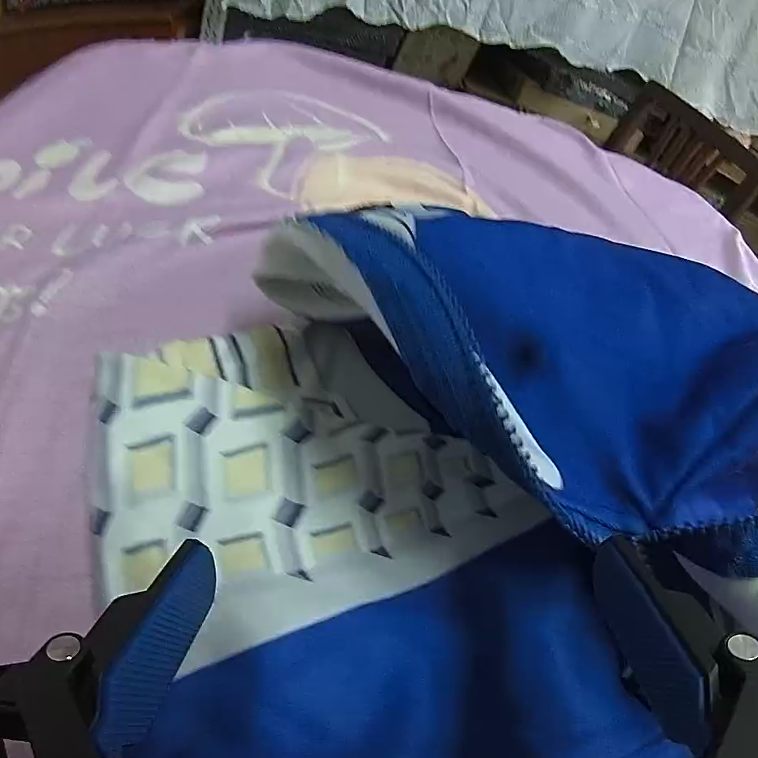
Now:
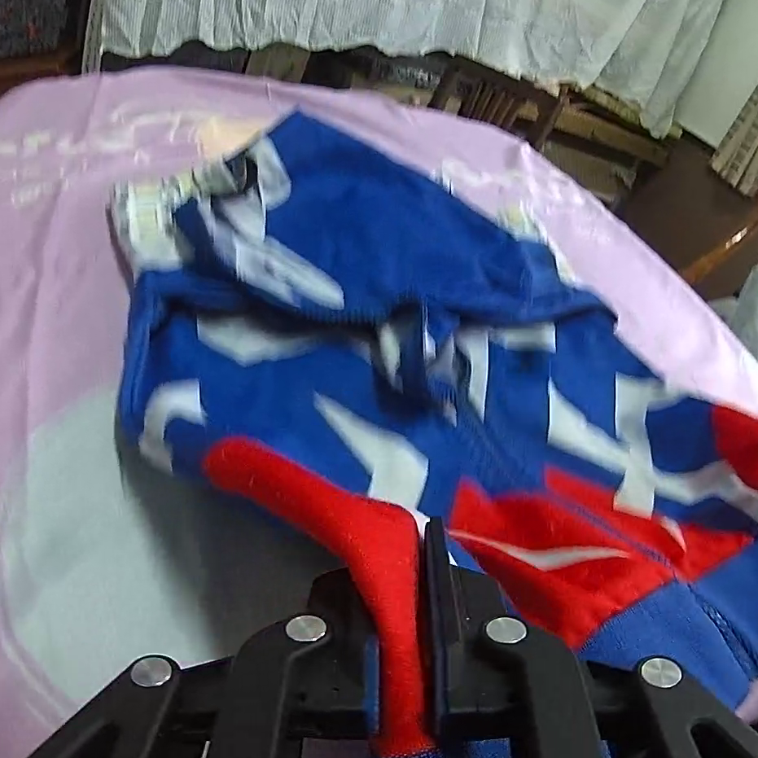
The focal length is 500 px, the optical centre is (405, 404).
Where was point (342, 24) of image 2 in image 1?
[522, 19]
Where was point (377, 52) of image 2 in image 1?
[559, 59]
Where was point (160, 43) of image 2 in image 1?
[298, 5]
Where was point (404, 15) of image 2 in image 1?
[595, 22]
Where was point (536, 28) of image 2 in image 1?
[739, 68]
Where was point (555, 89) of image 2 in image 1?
[747, 141]
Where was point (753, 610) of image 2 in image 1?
out of view
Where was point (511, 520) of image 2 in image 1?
out of view
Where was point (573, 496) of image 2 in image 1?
out of view
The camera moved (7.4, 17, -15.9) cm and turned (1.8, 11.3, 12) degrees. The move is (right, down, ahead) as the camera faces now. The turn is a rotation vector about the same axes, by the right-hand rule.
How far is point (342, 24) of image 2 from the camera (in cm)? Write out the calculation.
In image 1: (522, 19)
Lens distortion: too large to triangulate
Depth ≈ 100.2 cm
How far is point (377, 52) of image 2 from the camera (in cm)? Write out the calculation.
In image 1: (559, 59)
Lens distortion: too large to triangulate
Depth ≈ 113.1 cm
